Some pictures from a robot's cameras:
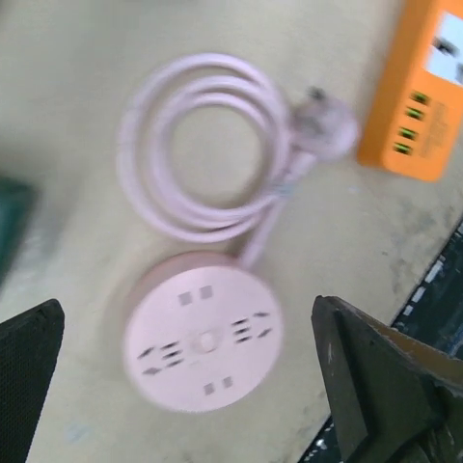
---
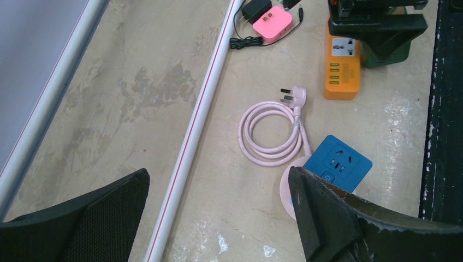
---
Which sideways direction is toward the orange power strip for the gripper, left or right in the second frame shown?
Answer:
Right.
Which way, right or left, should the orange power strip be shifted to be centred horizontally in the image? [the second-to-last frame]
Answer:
Left.
